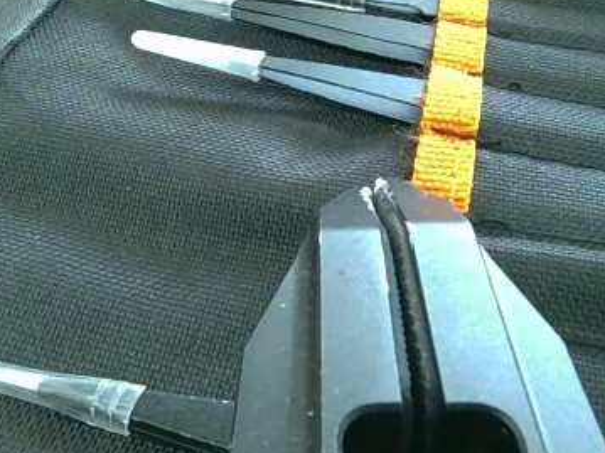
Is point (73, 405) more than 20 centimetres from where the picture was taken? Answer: No
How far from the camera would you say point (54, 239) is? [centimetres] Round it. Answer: 10 centimetres
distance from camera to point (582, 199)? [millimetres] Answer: 106 millimetres
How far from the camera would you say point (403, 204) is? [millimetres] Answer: 88 millimetres
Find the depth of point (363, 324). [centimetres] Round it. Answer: 7 centimetres
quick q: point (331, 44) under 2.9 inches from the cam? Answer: No
